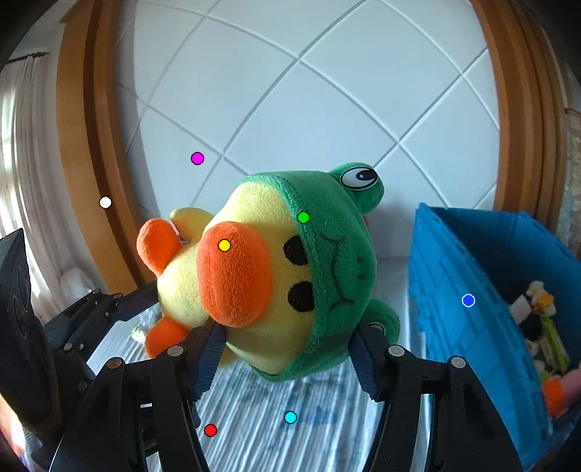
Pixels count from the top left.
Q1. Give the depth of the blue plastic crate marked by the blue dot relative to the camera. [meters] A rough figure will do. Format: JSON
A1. {"value_m": 0.22}

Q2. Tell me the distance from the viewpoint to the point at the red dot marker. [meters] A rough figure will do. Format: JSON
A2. {"value_m": 0.33}

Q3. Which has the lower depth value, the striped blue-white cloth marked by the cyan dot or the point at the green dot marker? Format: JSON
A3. {"value": "point at the green dot marker"}

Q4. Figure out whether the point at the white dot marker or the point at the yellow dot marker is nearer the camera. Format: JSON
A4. {"value": "point at the yellow dot marker"}

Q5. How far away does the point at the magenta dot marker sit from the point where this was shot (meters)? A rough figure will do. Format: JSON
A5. {"value_m": 0.73}

